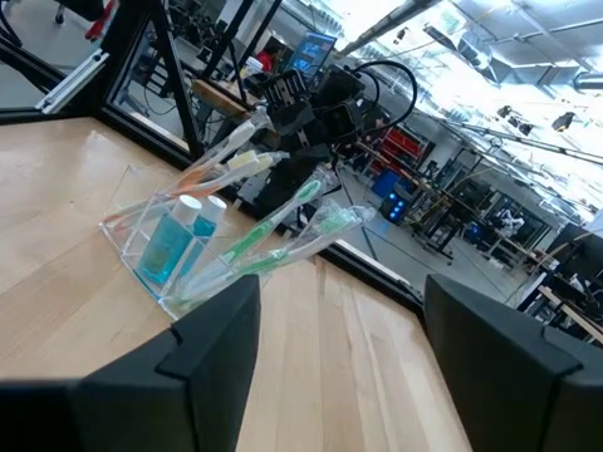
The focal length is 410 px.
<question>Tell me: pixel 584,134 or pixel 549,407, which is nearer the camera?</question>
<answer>pixel 549,407</answer>
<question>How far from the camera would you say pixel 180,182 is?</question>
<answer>about 42.3 cm</answer>
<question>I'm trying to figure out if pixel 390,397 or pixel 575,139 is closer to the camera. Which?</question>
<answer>pixel 390,397</answer>
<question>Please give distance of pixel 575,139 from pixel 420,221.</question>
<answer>about 204.4 cm</answer>
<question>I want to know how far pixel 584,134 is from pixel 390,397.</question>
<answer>about 541.9 cm</answer>
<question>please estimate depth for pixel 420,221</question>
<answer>about 549.0 cm</answer>
